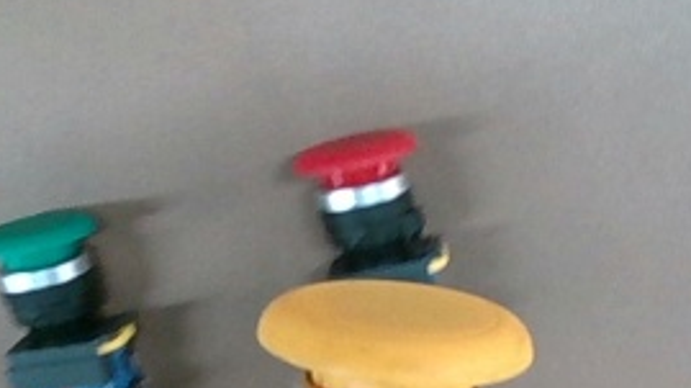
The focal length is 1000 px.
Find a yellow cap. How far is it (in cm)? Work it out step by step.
Position in the image: (378, 343)
Edge pixels: (263, 345), (530, 345)
Span in pixels = 530 - 263 = 267 px
True span ≈ 3.7 cm
Distance from the camera = focal length · true span / span in pixels = 1000 · 3.7 / 267 = 13.9 cm
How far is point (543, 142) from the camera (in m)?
0.322
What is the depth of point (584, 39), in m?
0.312
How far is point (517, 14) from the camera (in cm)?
31.0
